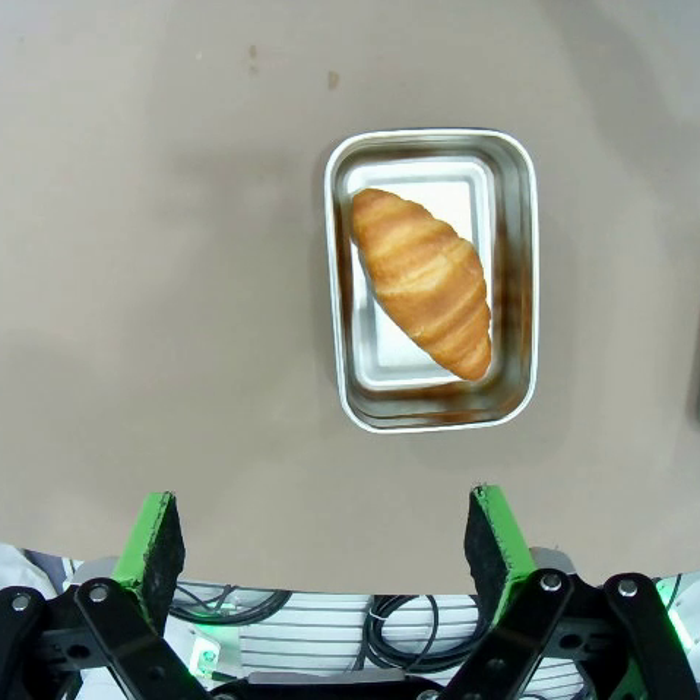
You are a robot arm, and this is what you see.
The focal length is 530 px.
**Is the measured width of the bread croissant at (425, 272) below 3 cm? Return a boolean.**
false

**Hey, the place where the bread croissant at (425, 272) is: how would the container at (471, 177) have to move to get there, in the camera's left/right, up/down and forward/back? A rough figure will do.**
4 cm to the left, then 7 cm down, then 3 cm back

